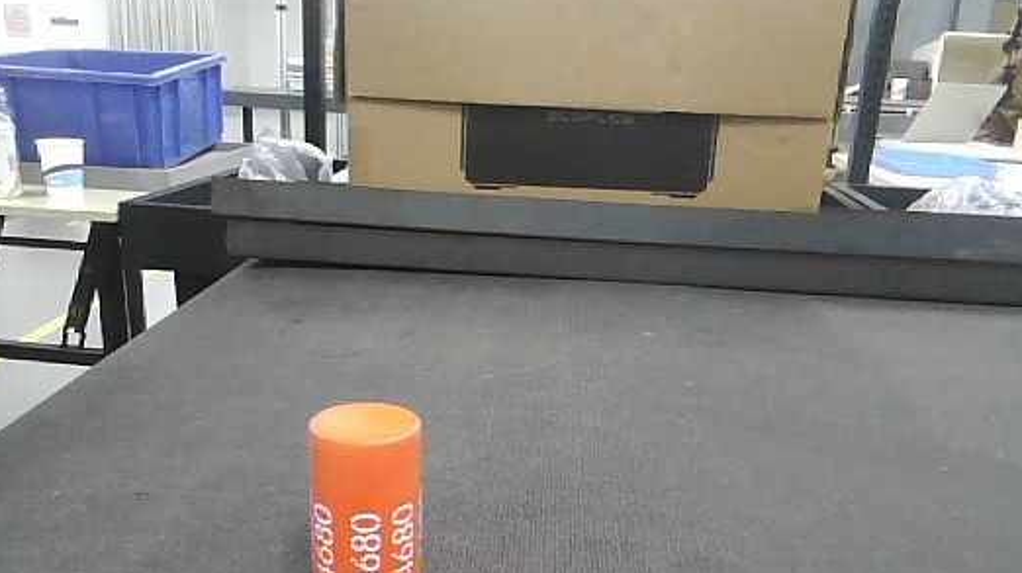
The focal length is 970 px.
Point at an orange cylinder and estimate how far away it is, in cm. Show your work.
Location: (363, 507)
Opposite edges: (312, 510), (420, 507)
Size in the image = √((420 − 312)² + (510 − 507)²) = 108 px
Real size ≈ 4.2 cm
Distance = focal length × real size / size in the image = 970 × 4.2 / 108 = 37.7 cm
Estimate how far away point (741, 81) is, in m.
0.889
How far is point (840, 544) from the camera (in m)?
0.470
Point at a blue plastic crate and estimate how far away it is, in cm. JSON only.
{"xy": [102, 104], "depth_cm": 148.3}
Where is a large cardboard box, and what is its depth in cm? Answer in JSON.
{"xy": [598, 75], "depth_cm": 88.9}
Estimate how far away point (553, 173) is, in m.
0.926
